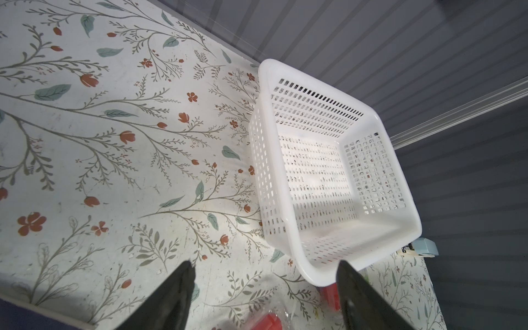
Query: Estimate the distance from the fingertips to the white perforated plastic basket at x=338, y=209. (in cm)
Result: 34.1
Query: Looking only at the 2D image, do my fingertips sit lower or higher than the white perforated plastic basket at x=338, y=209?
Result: lower
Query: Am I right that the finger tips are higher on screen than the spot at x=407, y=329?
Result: yes
